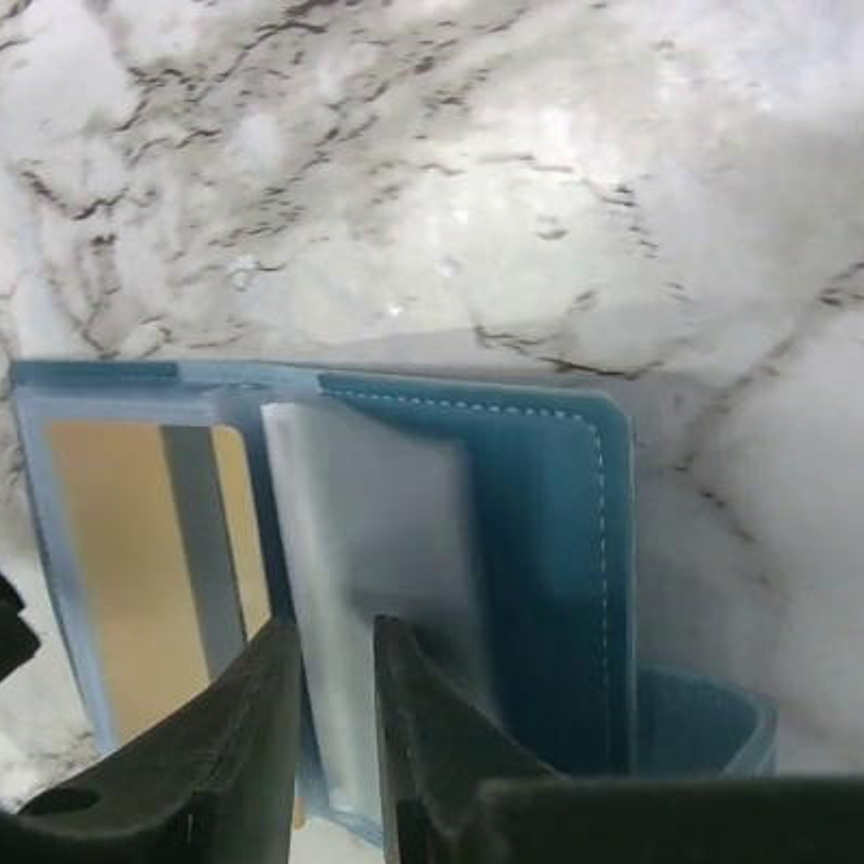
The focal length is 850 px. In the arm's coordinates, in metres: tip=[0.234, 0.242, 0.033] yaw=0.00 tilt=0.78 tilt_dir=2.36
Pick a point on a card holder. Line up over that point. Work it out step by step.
Card holder: pixel (533, 486)
Where the gripper would land: (358, 621)
Gap right in the image ≈ 0.032 m
Gap up in the image ≈ 0.031 m
Image right, in the arm's axes = (cos(yaw), sin(yaw)) = (cos(0.00), sin(0.00)) = (1.000, 0.000)
Image up, in the arm's axes = (-sin(yaw), cos(yaw)) = (0.000, 1.000)
Move = gap right × image right + gap up × image up = 0.032 × (1.000, 0.000) + 0.031 × (0.000, 1.000) = (0.032, 0.031) m
New position = tip + move = (0.234, 0.242) + (0.032, 0.031) = (0.266, 0.273) m
Distance to move = √(0.032² + 0.031²) = 0.045 m
Already lined up (within 0.02 m)? 0.045 ≥ 0.02, so no
